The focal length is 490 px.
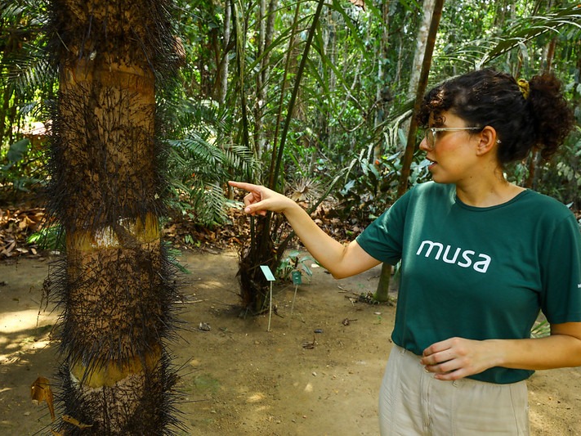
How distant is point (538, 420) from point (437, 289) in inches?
81.3

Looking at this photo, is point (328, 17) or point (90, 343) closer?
point (90, 343)

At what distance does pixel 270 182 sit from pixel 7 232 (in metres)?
3.71

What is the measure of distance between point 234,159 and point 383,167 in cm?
282

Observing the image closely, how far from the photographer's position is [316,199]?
22.7 ft

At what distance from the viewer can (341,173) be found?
4106 mm

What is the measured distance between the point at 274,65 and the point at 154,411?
268 centimetres

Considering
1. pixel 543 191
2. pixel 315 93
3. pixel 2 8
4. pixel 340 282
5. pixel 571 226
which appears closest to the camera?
pixel 571 226

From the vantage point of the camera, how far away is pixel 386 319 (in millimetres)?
4216

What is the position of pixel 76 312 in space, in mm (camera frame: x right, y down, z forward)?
(-596, 264, 1357)

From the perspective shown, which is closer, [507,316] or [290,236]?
[507,316]

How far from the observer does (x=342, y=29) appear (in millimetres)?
10684

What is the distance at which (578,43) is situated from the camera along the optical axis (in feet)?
26.0

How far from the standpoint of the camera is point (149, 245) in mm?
1422

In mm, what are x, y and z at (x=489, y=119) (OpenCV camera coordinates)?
(555, -273, 1369)

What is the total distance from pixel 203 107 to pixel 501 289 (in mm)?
4058

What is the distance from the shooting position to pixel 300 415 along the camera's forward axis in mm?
2802

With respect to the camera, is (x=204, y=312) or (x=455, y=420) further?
(x=204, y=312)

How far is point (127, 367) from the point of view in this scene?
143 cm

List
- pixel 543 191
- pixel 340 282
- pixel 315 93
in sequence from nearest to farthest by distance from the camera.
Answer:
pixel 315 93
pixel 340 282
pixel 543 191

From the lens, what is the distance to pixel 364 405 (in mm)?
2926

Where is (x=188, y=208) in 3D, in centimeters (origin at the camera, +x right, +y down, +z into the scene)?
(-125, -12, 597)

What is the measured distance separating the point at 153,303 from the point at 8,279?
386 centimetres
